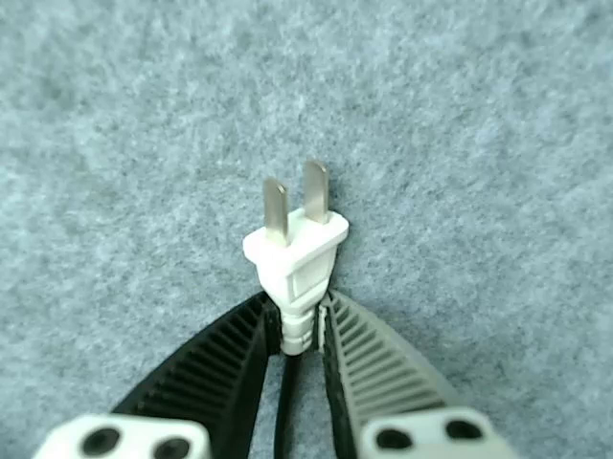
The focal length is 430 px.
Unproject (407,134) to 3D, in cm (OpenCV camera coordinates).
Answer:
(2.6, -2.5, 11.3)

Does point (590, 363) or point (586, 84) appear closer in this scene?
point (586, 84)

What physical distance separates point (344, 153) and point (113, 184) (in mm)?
62

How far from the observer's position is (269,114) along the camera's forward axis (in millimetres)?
110

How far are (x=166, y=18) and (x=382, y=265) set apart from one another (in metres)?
0.09

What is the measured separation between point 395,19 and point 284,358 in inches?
4.01

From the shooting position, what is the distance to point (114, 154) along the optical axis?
113 mm

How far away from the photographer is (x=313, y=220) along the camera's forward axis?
4.57 inches

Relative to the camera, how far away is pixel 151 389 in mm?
86

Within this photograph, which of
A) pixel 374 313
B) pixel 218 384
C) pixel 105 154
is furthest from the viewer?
pixel 374 313

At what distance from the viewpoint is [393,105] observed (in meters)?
0.11

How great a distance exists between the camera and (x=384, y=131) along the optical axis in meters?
0.11

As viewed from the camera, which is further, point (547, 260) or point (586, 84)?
point (547, 260)

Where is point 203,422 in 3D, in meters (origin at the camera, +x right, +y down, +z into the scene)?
(-0.019, 0.036, 0.082)

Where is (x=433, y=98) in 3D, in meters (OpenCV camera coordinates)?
(0.032, -0.033, 0.109)

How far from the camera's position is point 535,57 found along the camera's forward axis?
10.5cm

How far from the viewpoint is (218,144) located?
0.11 metres

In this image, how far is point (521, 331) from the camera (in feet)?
0.46

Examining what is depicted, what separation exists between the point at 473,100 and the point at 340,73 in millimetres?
35

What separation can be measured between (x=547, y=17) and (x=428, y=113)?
0.03 m

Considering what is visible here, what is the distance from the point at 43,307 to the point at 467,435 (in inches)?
4.85

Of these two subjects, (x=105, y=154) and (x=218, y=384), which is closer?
(x=218, y=384)

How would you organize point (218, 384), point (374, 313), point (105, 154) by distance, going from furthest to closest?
point (374, 313), point (105, 154), point (218, 384)
